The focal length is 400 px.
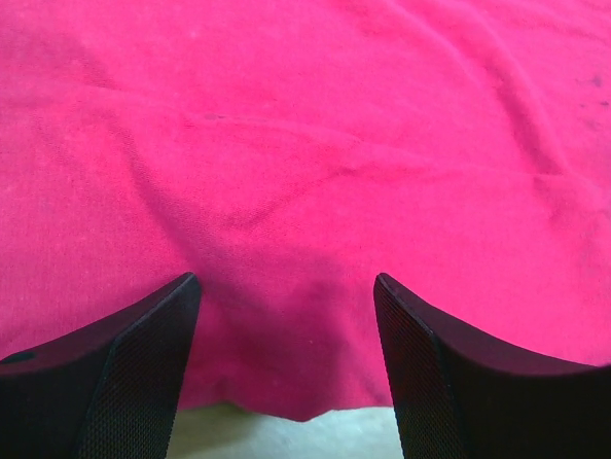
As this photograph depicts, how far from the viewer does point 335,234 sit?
17.0 centimetres

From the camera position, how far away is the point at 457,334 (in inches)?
3.45

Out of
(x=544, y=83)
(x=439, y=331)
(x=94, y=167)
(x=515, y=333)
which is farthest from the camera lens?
(x=544, y=83)

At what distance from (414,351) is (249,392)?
77 mm

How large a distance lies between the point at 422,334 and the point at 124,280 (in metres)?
0.103

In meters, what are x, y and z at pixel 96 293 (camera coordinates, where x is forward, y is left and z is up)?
(0.137, 0.072, -0.022)

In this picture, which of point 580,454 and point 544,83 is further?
point 544,83

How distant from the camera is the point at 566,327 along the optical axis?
210 mm

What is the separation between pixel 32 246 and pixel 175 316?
0.187 feet

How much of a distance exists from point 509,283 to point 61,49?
0.721ft

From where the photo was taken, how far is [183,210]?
0.488 feet

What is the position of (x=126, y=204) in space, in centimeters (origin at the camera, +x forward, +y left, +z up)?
(14.5, 6.5, 0.9)

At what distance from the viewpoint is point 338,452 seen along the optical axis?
160 mm

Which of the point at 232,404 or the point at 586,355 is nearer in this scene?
the point at 232,404

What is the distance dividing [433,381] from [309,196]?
3.92 inches

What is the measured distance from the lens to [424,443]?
0.092 meters

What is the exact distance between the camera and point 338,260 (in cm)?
16.8

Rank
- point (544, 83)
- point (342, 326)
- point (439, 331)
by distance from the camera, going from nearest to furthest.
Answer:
point (439, 331)
point (342, 326)
point (544, 83)

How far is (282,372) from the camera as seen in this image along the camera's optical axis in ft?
0.510

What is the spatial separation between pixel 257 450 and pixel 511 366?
11.6 centimetres

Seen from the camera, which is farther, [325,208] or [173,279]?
[325,208]

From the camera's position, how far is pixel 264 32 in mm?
175

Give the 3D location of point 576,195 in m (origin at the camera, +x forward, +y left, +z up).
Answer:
(0.226, -0.153, 0.019)
